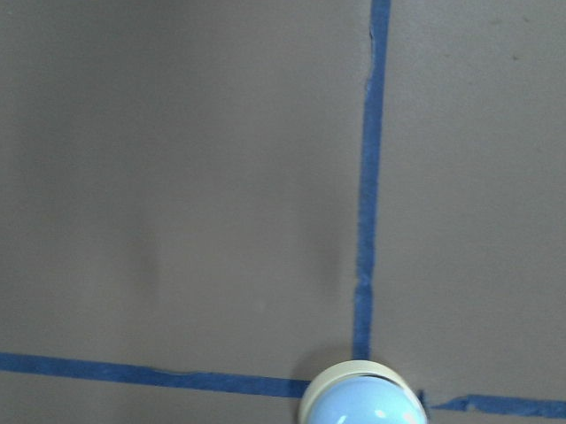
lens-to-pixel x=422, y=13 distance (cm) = 22.0
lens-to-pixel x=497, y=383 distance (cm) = 21.9
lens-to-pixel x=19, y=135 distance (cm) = 21.9
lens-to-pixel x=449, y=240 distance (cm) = 21.9
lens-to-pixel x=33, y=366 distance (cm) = 21.8
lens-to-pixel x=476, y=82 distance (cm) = 22.0
